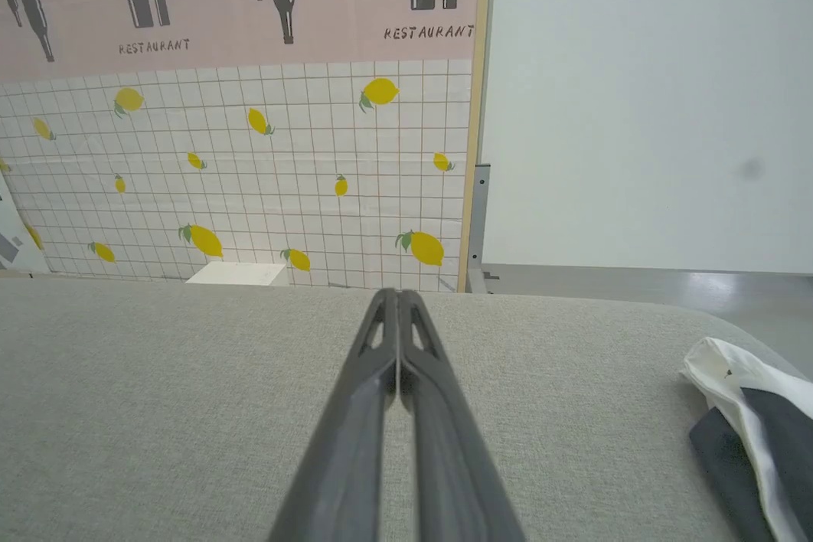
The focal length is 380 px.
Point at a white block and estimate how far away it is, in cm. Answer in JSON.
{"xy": [221, 272], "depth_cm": 99.8}
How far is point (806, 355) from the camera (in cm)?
85.0
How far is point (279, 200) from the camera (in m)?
0.948
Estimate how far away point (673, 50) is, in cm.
82.8
